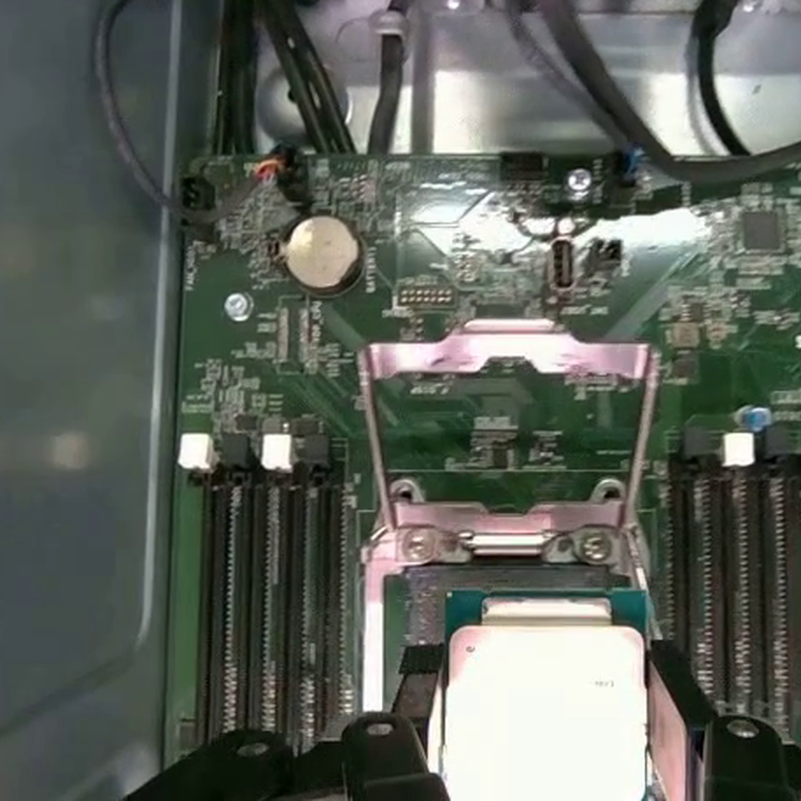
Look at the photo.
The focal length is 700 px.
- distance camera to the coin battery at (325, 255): 0.19 meters
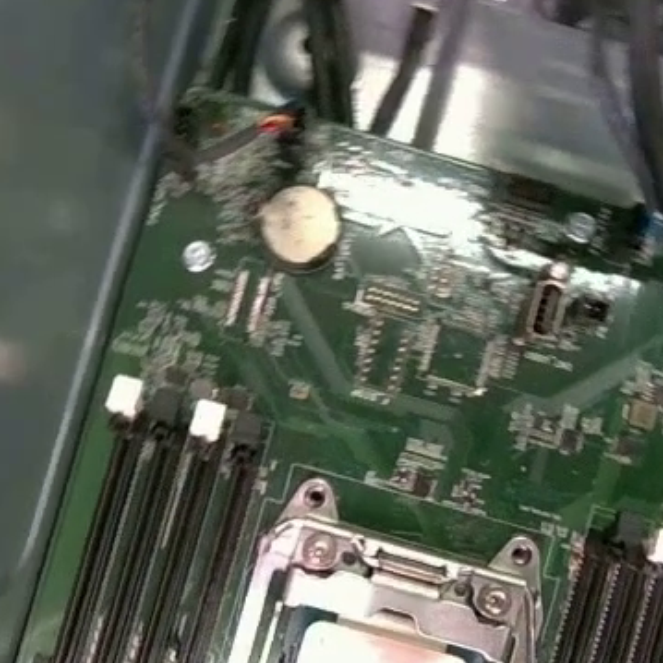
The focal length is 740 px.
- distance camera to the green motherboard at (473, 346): 0.19 meters
